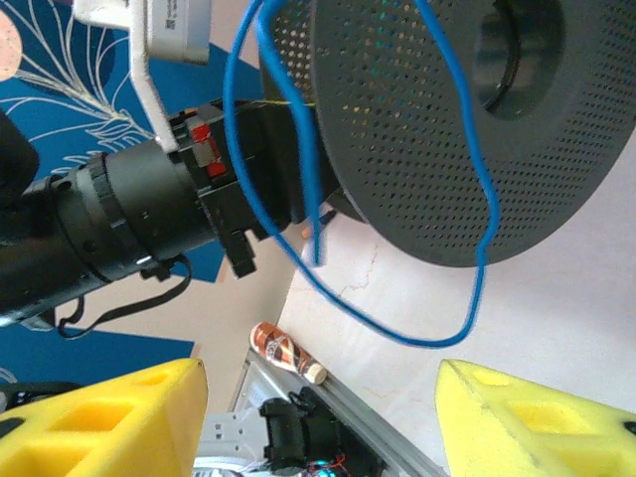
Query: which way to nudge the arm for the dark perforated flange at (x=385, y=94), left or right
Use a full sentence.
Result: The dark perforated flange at (x=385, y=94) lies to the gripper's right.
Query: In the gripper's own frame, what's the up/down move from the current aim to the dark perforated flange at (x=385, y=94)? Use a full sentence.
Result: Looking through the wrist camera, the vertical separation between the gripper's forward line and the dark perforated flange at (x=385, y=94) is 0.055 m up.
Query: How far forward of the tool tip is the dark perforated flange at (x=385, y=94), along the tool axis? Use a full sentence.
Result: For the fingertips to be even with the dark perforated flange at (x=385, y=94), the arm must advance 0.088 m.
